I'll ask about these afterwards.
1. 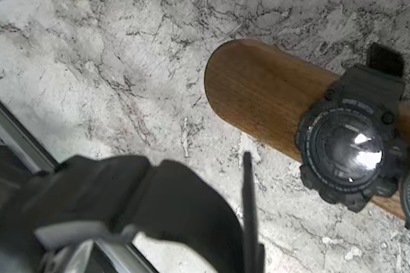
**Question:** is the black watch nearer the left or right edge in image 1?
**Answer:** right

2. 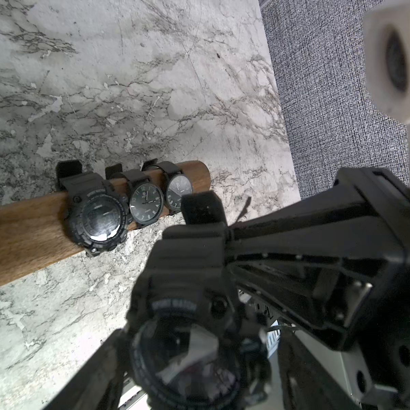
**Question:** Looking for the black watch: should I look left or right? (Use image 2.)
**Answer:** left

